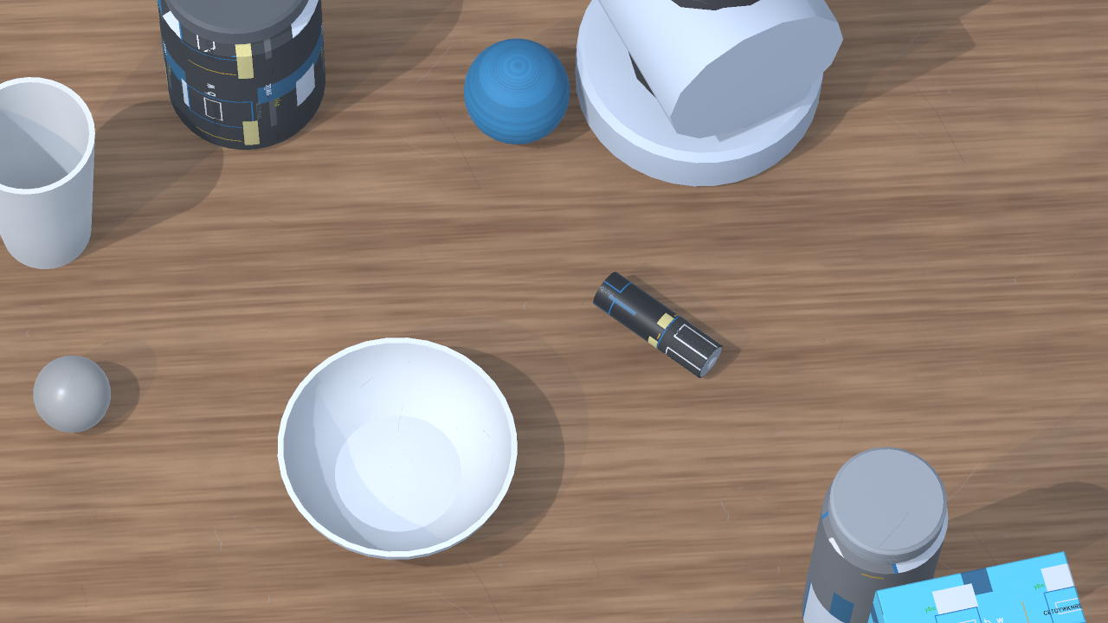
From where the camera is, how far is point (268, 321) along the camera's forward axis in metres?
2.17

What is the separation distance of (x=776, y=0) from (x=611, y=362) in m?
0.21

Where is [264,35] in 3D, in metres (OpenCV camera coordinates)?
(-0.148, -0.142, 2.104)

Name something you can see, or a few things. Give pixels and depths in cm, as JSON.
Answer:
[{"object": "ball", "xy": [517, 91], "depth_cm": 216.9}, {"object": "cup", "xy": [42, 157], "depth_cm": 216.4}]

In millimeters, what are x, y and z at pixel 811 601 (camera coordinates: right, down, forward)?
(129, 146, 2060)

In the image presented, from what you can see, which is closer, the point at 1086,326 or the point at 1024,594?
the point at 1024,594

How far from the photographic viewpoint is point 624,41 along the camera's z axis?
2.14 meters

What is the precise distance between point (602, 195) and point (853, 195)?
0.444ft

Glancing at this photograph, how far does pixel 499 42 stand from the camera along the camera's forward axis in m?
2.19

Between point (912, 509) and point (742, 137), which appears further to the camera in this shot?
point (742, 137)

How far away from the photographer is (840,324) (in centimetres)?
217.4

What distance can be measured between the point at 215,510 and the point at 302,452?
0.05m

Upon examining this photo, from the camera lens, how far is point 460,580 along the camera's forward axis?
210.6 centimetres

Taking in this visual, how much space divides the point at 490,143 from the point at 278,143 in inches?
4.49

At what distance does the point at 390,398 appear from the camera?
7.016 ft

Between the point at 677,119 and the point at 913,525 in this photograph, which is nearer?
the point at 913,525

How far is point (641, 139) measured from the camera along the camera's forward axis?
7.152 ft

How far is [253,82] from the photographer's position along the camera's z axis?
2.14 metres
